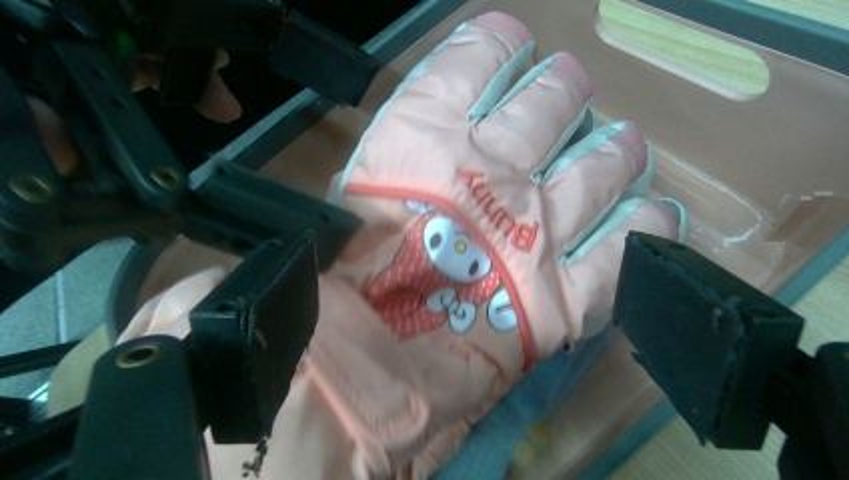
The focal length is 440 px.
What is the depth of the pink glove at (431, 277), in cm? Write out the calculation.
Real span ≈ 8.3 cm
Edges: (334, 190), (529, 366)
Apparent span = √((529 - 334)² + (366 - 190)²) = 263 px
Depth = focal length × real span / apparent span = 440 × 8.3 / 263 = 13.9 cm
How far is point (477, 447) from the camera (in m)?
0.189
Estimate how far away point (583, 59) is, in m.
0.234
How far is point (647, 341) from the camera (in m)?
0.079
